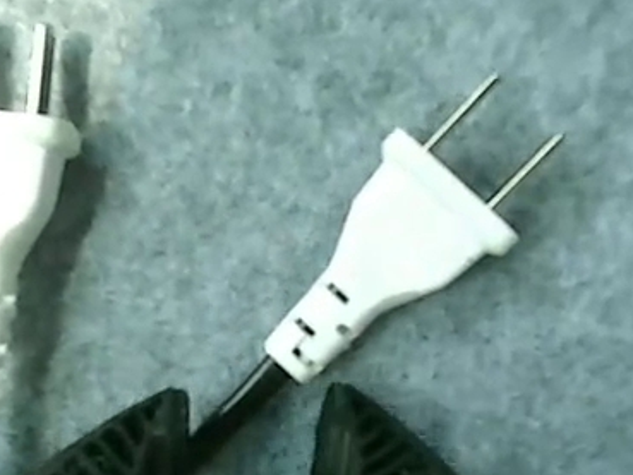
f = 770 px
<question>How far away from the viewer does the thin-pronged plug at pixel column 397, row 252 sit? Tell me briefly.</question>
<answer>The thin-pronged plug at pixel column 397, row 252 lies at roughly 0.124 m from the camera.</answer>
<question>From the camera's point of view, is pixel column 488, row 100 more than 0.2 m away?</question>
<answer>no</answer>
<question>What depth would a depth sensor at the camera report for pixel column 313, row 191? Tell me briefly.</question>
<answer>Pixel column 313, row 191 lies at roughly 0.131 m from the camera.</answer>
